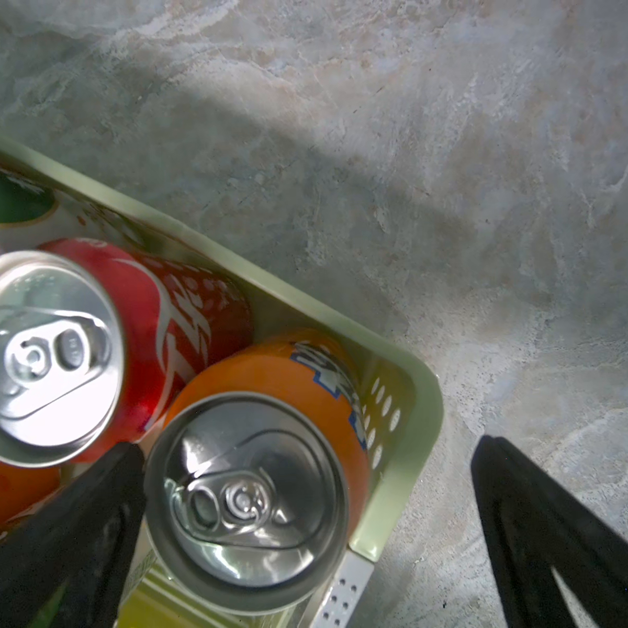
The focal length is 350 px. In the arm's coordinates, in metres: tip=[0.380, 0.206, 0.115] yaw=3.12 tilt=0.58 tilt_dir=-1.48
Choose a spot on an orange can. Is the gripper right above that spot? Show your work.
Orange can: pixel (244, 490)
Going straight down, the gripper lands at: (321, 514)
Offset right in the picture ≈ -0.018 m
Offset up in the picture ≈ 0.010 m
Picture right, in the arm's axes = (cos(yaw), sin(yaw)) = (cos(3.12), sin(3.12)) = (-1.000, 0.022)
Picture up, in the arm's axes = (-sin(yaw), cos(yaw)) = (-0.022, -1.000)
Move = offset right × picture right + offset up × picture up = -0.018 × (-1.000, 0.022) + 0.010 × (-0.022, -1.000) = (0.018, -0.010) m
Target = tip + move = (0.380, 0.206) + (0.018, -0.010) = (0.398, 0.196) m
Length of the move = √(0.018² + (-0.010)²) = 0.021 m
Lined up (within 0.02 m)? 0.021 ≥ 0.02, so no
